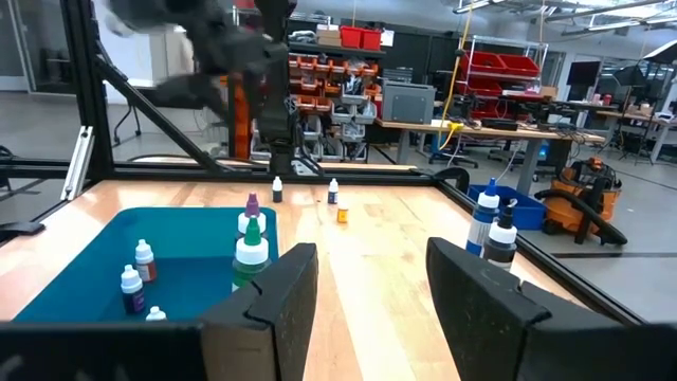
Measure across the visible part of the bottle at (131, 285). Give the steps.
Real size ≈ 5.2 cm
Opposite edges: (129, 264), (134, 314)
Size in pixels = √((134 − 129)² + (314 − 264)²) = 50 px
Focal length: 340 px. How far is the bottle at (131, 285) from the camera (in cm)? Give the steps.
Depth = focal length × real size ÷ size in pixels = 340 × 5.2 ÷ 50 = 35.4 cm
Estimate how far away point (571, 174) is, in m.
2.569
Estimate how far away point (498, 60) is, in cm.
342.7
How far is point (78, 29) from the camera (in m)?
0.596
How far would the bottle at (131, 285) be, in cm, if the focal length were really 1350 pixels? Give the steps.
Depth = focal length × real size ÷ size in pixels = 1350 × 5.2 ÷ 50 = 140.4 cm
